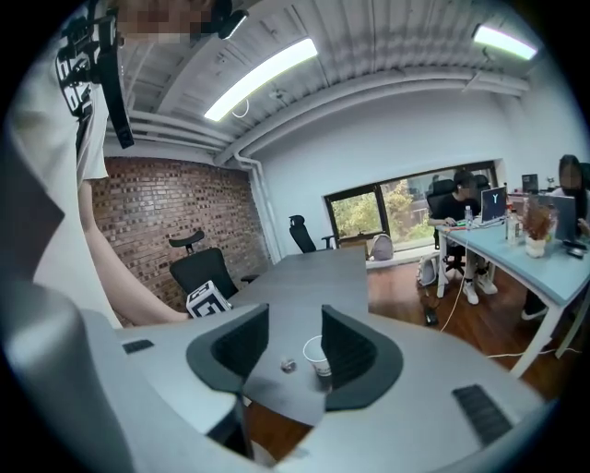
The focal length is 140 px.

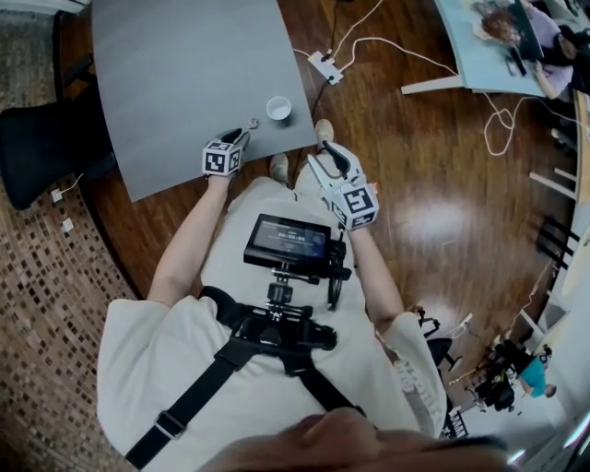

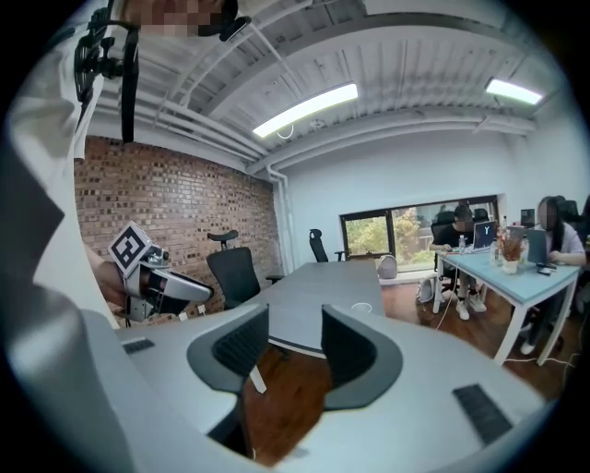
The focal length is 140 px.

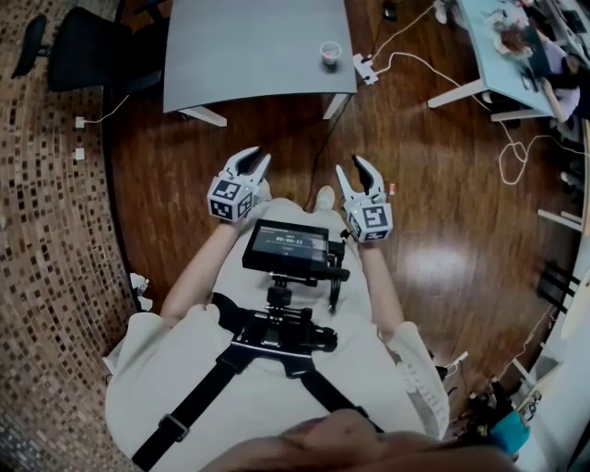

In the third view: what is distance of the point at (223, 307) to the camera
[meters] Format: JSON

{"result_m": 1.68}

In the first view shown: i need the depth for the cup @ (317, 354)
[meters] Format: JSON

{"result_m": 0.28}

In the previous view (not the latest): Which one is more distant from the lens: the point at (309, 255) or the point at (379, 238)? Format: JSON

{"result": "point at (309, 255)"}

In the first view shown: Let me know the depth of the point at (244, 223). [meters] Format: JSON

{"result_m": 2.41}

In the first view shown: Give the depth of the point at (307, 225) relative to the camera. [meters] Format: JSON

{"result_m": 2.45}

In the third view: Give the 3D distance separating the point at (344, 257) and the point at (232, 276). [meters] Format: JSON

{"result_m": 2.07}

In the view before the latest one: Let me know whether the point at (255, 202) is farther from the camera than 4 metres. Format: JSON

{"result": false}

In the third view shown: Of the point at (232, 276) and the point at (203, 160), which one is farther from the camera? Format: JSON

{"result": "point at (203, 160)"}

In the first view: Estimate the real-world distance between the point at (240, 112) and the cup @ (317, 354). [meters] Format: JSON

{"result_m": 2.64}

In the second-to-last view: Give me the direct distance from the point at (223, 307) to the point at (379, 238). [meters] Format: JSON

{"result_m": 2.79}

